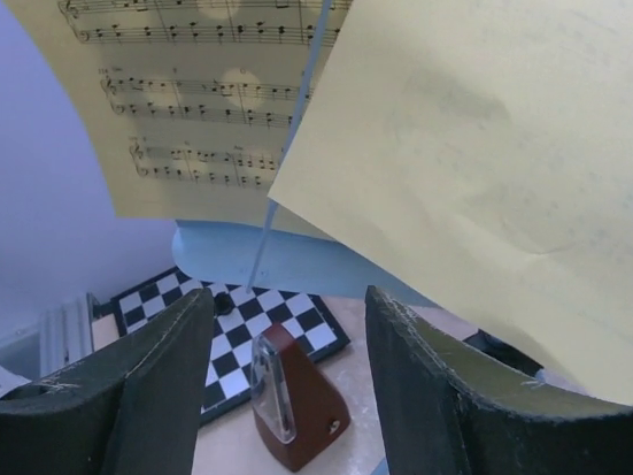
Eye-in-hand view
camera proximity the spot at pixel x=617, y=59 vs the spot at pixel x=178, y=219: the spot at pixel x=617, y=59
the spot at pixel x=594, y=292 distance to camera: 5.8 in
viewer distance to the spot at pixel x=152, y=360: 3.4 in
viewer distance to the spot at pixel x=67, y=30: 8.6 in
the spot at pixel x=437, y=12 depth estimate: 5.6 in
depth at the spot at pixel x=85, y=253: 33.1 in
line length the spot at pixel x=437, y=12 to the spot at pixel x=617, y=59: 1.9 in
